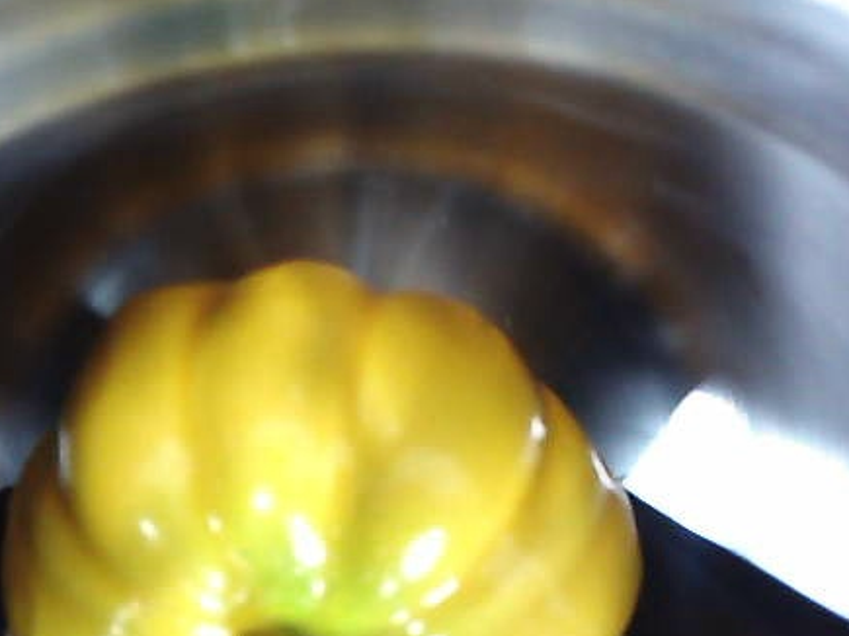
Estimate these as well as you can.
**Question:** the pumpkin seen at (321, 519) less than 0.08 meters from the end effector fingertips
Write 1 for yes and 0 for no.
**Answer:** 1

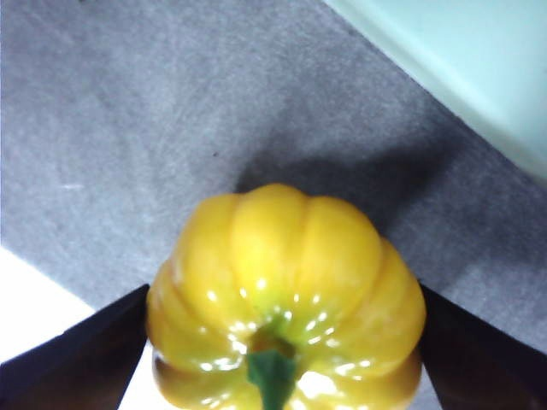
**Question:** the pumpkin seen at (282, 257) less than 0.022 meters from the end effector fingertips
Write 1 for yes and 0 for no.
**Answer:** 0

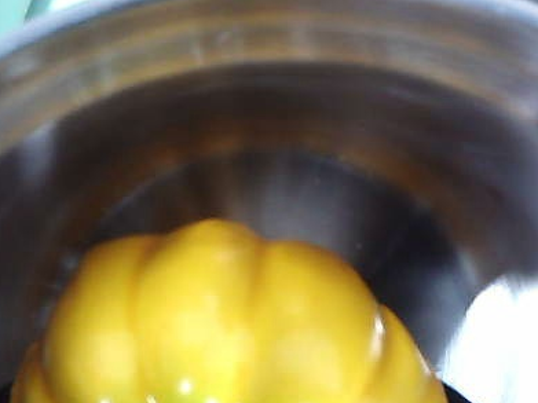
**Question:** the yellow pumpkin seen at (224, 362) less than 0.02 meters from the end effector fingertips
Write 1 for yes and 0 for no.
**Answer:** 0

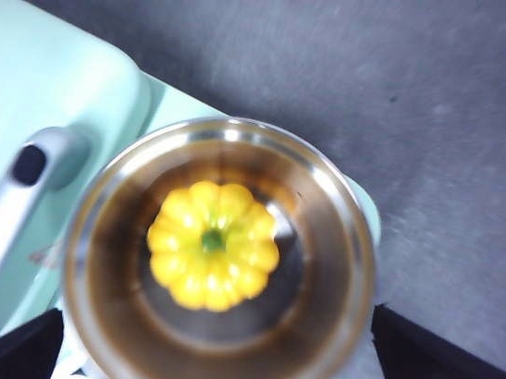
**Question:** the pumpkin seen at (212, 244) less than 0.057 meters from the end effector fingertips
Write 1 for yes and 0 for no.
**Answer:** 0

